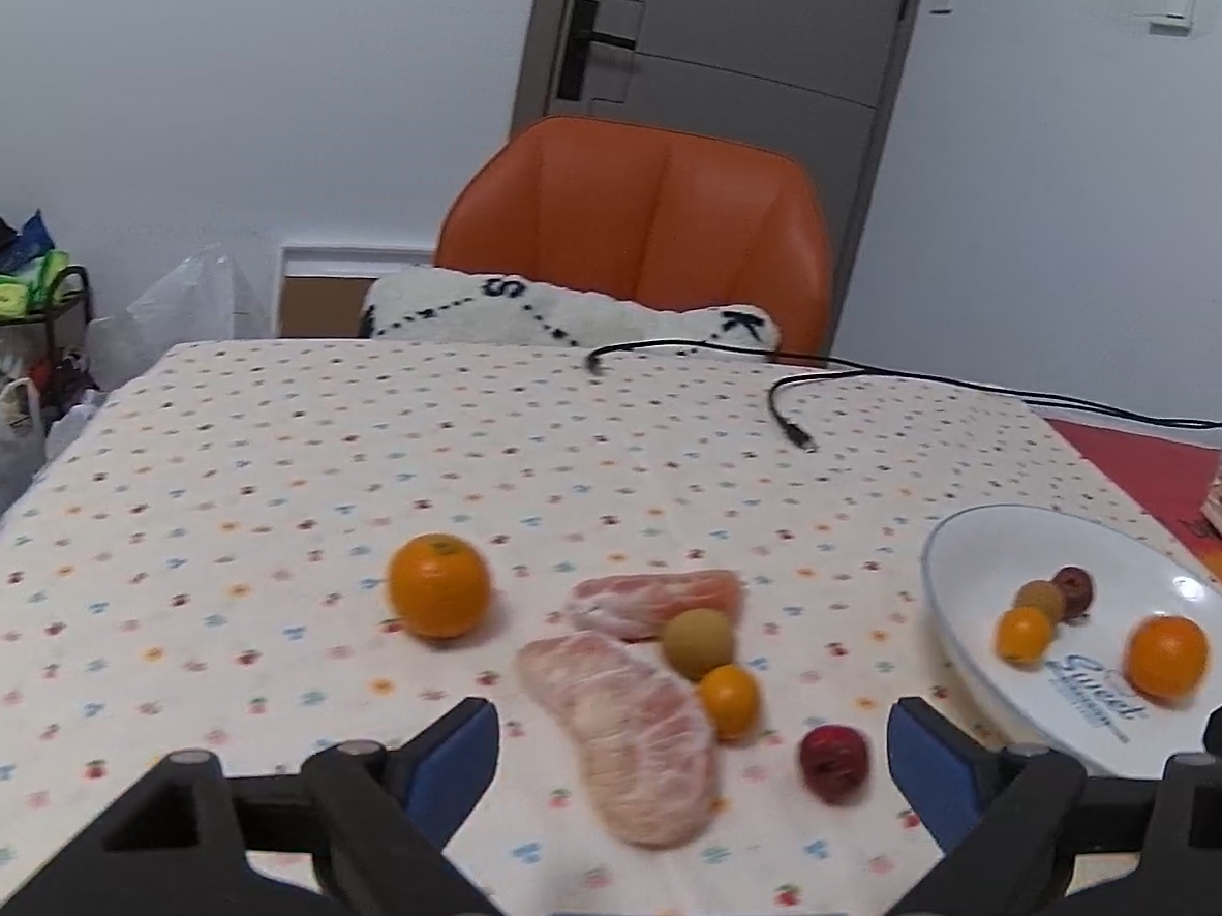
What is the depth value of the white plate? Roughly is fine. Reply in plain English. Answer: The white plate sits 298 mm from the camera.
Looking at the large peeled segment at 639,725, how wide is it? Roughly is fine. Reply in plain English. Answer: The large peeled segment at 639,725 is roughly 41 mm across.
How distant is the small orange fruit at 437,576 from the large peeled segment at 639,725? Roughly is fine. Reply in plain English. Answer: The small orange fruit at 437,576 lies at a distance from the large peeled segment at 639,725 of about 87 mm.
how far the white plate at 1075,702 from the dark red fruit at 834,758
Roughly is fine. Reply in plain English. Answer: The estimated distance from the dark red fruit at 834,758 to the white plate at 1075,702 is 136 mm.
